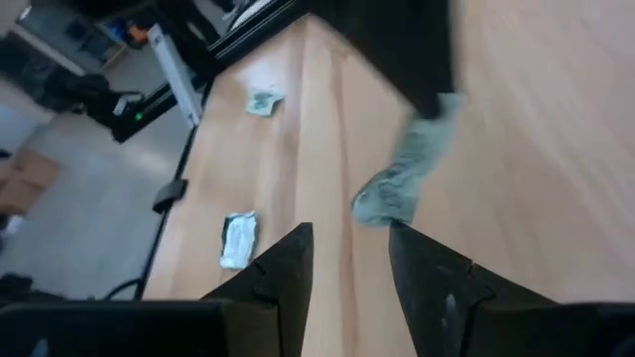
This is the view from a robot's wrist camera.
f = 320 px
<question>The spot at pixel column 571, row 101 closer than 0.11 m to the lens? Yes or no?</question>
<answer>no</answer>
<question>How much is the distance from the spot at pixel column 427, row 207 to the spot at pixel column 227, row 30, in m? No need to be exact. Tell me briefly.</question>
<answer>Around 0.48 m, point to point.</answer>
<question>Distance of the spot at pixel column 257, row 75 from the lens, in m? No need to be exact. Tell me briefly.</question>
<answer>Around 0.43 m.</answer>
